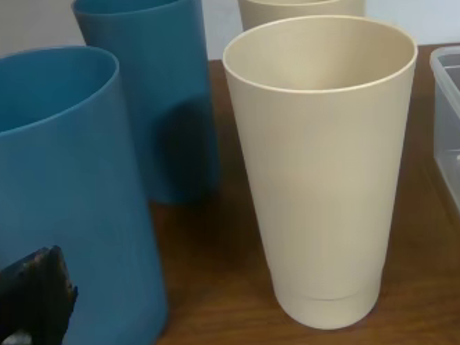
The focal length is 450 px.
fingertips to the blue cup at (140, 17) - 0.23m
